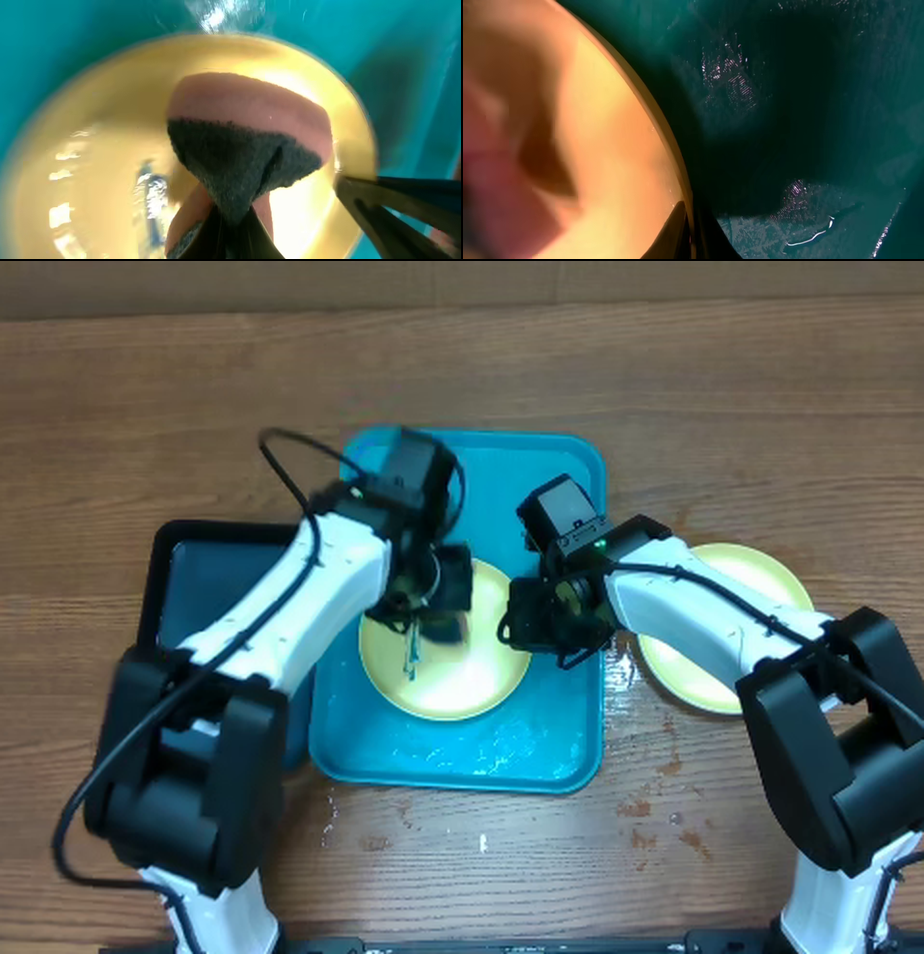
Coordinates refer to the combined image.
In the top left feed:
the spot at pixel column 196, row 51 z-depth: 11.1 cm.
the spot at pixel column 225, row 219 distance from lens: 7.7 cm.
measured distance the spot at pixel column 225, row 219 to the spot at pixel column 292, row 70: 8.3 cm.
the spot at pixel column 292, row 70 depth: 12.3 cm.
the spot at pixel column 5, row 130 depth estimate: 10.4 cm.
the spot at pixel column 318, row 65 depth: 12.7 cm.
camera depth of the spot at pixel column 316, row 92: 12.9 cm.
the spot at pixel column 389, row 151 depth estimate: 16.0 cm.
